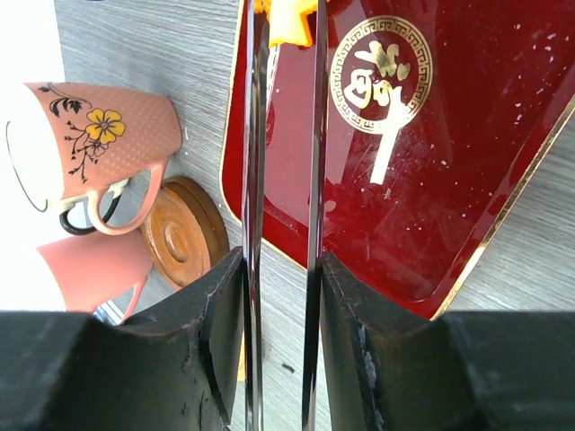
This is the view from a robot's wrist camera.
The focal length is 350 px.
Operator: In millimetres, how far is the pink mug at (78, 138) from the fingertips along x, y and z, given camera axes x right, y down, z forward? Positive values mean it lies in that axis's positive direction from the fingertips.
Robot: [-134, -68, 77]
